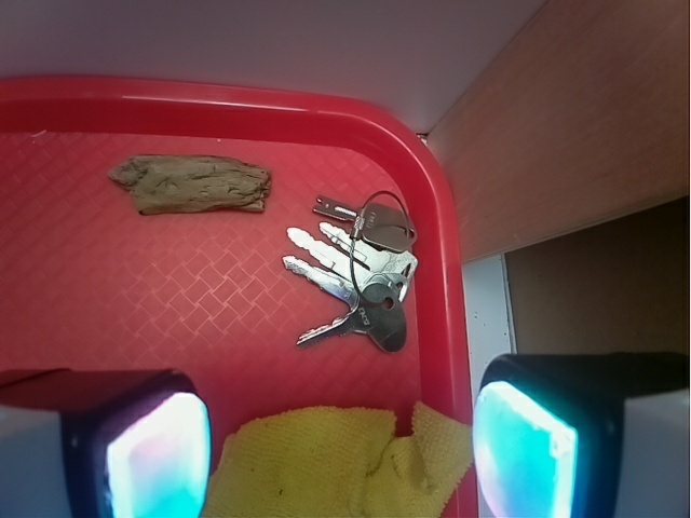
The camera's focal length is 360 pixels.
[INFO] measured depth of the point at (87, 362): 13.6 cm.
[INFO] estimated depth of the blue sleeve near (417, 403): No blue sleeve in view.
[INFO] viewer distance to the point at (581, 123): 10.8 cm.
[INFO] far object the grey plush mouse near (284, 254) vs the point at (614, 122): Not found.
